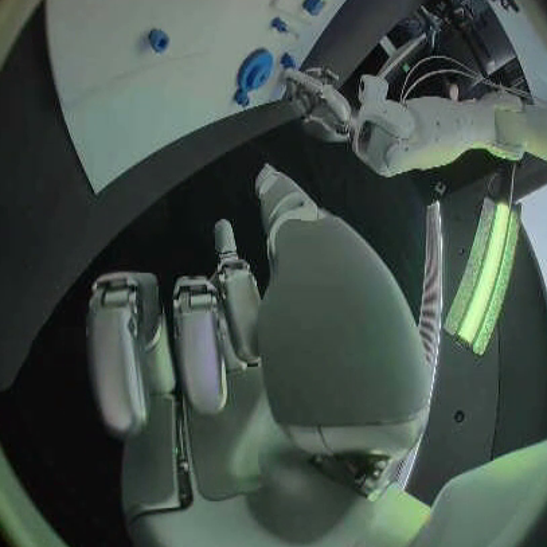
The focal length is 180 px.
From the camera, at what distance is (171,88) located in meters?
0.134

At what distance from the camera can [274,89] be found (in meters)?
0.291

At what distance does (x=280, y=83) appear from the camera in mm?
286

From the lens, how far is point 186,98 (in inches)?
6.46

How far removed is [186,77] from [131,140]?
0.084 m

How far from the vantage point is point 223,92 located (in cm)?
20.4

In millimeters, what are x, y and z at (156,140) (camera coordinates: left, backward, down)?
(152, -179, -136)

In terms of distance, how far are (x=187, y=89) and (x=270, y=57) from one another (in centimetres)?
12.8

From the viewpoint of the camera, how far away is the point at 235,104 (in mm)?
249

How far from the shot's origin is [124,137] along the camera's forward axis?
0.435 feet

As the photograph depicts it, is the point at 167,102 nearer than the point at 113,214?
Yes

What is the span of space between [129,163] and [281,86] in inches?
12.38

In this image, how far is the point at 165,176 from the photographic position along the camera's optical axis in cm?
26.9

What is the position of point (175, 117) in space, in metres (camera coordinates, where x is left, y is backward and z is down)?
(0.126, -0.176, -0.157)

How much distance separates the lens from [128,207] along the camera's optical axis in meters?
0.234

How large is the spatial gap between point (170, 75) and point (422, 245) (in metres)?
2.263

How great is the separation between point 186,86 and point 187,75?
0.042 ft

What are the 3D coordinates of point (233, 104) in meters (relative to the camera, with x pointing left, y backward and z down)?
(0.068, -0.242, -0.223)

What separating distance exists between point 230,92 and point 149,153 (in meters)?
0.139

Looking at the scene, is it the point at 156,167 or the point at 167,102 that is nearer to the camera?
the point at 167,102
